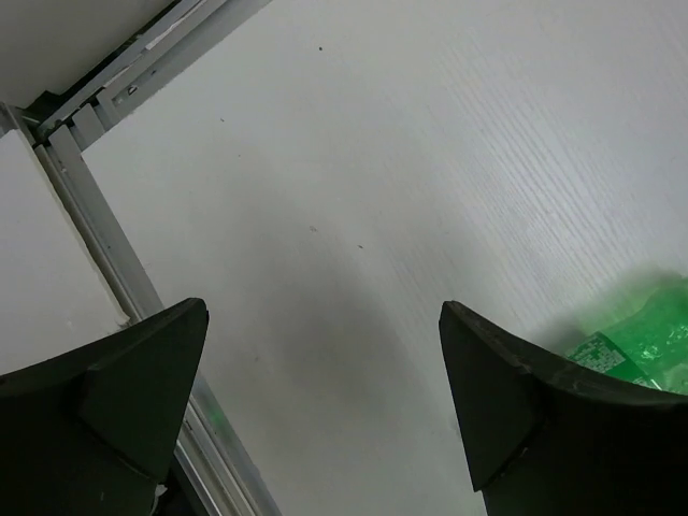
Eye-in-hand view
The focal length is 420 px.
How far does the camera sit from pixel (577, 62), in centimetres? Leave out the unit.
25.3

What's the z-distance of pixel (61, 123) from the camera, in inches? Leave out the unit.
14.3

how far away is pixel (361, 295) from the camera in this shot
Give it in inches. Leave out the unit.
11.5

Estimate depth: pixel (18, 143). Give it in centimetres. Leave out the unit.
34.5

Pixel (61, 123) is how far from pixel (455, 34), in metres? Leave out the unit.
0.329

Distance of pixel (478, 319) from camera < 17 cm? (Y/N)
Y

